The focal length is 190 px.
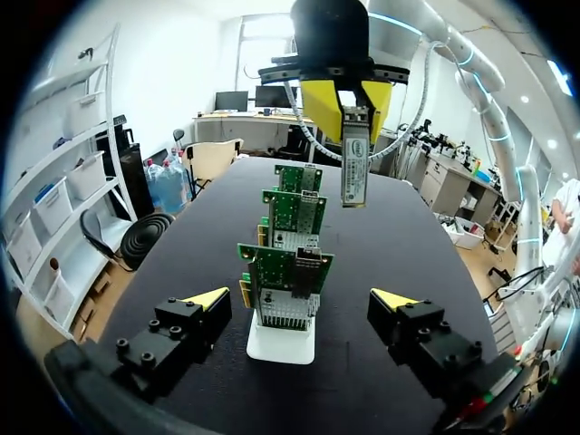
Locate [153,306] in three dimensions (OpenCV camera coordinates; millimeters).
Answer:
(-208, 122, 194)

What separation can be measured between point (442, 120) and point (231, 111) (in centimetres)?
332.0

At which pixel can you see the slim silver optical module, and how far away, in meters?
(355, 167), 0.095 meters

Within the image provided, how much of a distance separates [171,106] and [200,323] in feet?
8.862

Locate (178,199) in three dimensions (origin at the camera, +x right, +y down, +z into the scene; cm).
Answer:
(-113.5, -20.7, 154.5)

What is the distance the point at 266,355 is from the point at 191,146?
1.382 m

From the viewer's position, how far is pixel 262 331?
0.202m

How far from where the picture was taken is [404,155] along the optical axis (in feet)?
7.372

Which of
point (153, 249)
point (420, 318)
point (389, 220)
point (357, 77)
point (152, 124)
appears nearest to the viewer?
point (420, 318)

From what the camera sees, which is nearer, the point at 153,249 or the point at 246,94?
the point at 153,249

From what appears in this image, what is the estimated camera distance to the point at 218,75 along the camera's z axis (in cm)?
230.9

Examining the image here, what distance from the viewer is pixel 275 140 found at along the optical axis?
111.86 inches

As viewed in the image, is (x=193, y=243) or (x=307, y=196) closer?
(x=307, y=196)

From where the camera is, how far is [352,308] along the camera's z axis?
0.806 ft

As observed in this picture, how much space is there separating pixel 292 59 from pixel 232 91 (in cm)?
318.9

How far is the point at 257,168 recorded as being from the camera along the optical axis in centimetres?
60.8

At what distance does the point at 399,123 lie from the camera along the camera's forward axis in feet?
7.947

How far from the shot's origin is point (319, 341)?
20.4 centimetres
